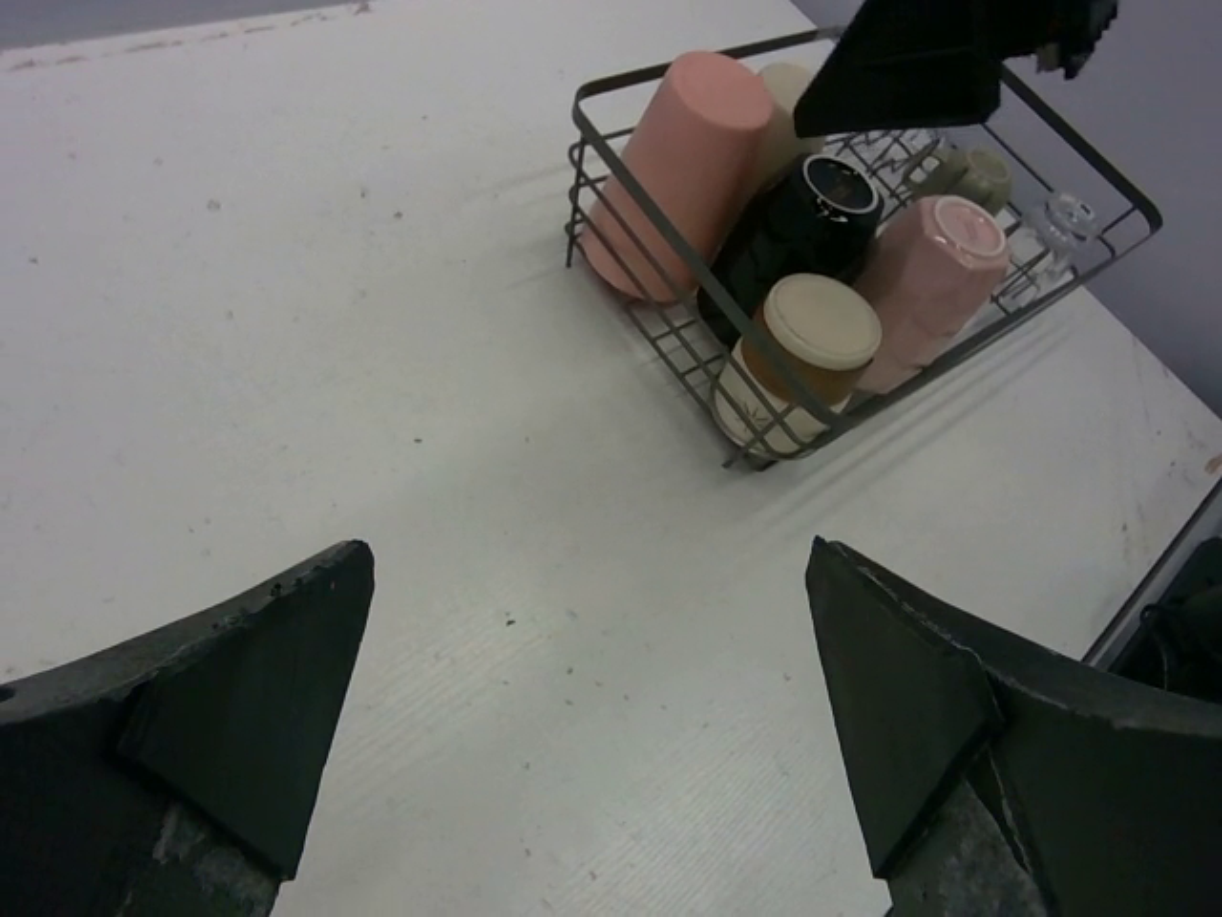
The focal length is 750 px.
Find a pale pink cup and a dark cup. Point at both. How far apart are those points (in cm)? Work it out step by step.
Pale pink cup: pixel (694, 144), depth ≈ 38.9 cm
Dark cup: pixel (812, 224), depth ≈ 40.3 cm
Difference across the image ≈ 7.6 cm
Depth difference = 40.3 - 38.9 = 1.4 cm
Distance = √(difference across the image² + depth difference²) = √(7.6² + 1.4²) = 7.7 cm
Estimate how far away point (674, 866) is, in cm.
34.9
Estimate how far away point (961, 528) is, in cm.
50.1
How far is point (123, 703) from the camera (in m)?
0.079
